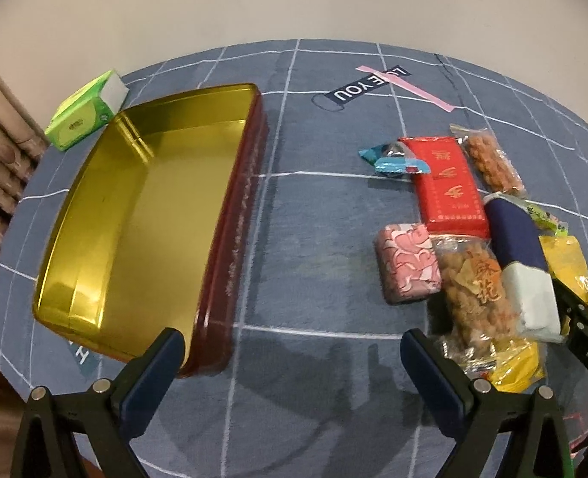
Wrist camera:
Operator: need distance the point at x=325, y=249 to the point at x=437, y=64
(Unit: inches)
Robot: 14.1 in or so.
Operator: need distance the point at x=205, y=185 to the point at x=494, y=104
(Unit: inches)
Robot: 15.3 in or so.
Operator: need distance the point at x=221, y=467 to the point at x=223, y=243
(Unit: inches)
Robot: 6.0 in or so.
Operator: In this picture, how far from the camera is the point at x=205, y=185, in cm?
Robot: Roughly 21.8 cm from the viewpoint.
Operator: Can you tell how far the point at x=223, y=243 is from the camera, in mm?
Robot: It's 145 mm away.
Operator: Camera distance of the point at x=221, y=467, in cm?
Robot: 11.9 cm, roughly.
